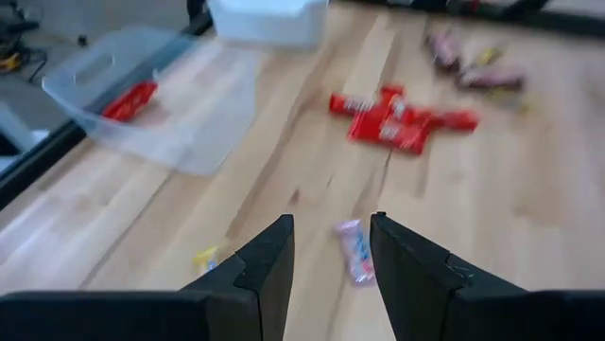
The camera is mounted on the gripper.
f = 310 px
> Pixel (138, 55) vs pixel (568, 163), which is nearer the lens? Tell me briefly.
Pretty sure it's pixel (568, 163).
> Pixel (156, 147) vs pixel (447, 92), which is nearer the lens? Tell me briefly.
Pretty sure it's pixel (156, 147).
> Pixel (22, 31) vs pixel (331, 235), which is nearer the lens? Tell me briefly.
Pretty sure it's pixel (331, 235).
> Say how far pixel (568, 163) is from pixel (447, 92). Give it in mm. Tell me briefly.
Estimated: 168 mm.
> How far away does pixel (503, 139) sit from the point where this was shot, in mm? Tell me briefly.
Depth: 374 mm.
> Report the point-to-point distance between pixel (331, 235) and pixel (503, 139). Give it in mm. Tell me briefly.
Roughly 254 mm in a straight line.
